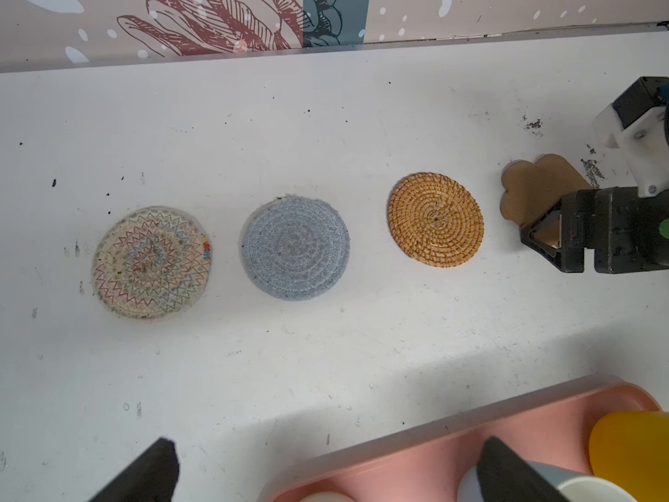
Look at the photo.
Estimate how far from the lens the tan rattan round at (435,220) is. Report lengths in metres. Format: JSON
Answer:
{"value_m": 0.342}
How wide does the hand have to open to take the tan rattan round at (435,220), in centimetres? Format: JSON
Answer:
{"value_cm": 11.0}
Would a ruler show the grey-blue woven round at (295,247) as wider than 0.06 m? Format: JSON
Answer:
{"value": true}
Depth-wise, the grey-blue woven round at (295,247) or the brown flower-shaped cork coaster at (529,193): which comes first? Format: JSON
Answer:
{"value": "grey-blue woven round"}
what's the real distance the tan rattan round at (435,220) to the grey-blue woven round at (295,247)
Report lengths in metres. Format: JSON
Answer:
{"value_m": 0.156}
